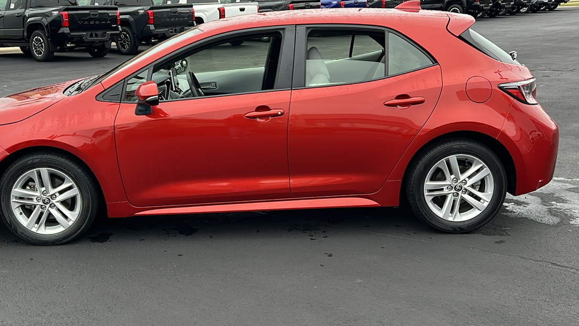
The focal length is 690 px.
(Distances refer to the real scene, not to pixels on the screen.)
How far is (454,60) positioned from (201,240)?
2.23 m

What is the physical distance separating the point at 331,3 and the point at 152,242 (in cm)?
2522

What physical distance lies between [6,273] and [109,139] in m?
1.09

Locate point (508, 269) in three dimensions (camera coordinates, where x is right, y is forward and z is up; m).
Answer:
(1.38, 4.51, -0.68)

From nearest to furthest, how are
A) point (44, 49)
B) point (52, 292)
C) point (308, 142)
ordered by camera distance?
point (52, 292) < point (308, 142) < point (44, 49)

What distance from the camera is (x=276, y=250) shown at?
4.77 metres

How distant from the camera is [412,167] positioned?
5024 millimetres

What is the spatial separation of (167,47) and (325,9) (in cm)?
140

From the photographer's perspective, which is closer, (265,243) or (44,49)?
(265,243)

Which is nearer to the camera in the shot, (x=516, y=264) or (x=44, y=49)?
(x=516, y=264)

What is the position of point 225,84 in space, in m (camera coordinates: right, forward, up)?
(-0.47, 5.08, 0.58)

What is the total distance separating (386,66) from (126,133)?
1.89 metres

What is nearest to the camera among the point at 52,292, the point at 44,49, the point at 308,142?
the point at 52,292

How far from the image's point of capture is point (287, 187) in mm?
4911

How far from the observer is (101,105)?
4.73 m

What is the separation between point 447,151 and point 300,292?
1.60m

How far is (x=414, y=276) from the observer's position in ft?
14.3

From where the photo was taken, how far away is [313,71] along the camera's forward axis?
4909 millimetres

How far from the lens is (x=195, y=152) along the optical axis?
4756mm

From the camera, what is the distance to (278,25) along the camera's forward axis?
497cm

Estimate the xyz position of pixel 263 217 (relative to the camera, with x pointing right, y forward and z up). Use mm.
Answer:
(-211, 5489, -433)

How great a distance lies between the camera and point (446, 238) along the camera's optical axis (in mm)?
5062

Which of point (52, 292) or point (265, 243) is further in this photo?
point (265, 243)
